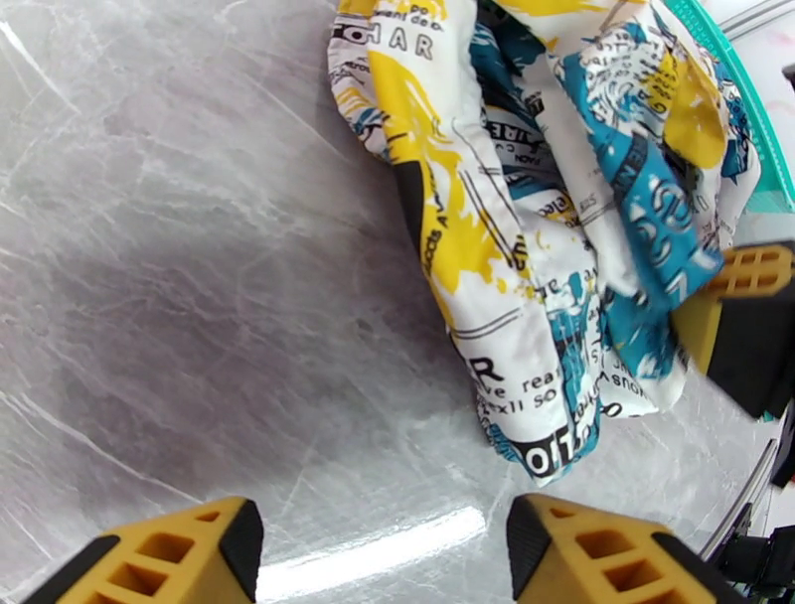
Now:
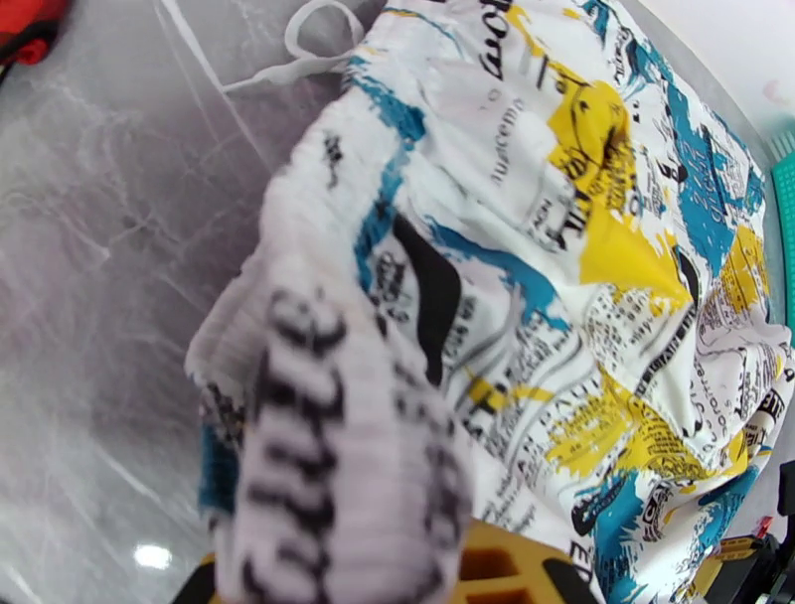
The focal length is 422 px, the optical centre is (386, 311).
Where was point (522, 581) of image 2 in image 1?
on the gripper
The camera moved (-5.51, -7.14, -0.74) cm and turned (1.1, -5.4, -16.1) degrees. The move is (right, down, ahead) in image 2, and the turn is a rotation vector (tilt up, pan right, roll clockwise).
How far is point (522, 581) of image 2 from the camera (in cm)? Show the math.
Same point in image 1: it moves with the camera, so can't triangulate
Depth ≈ 5.5 cm
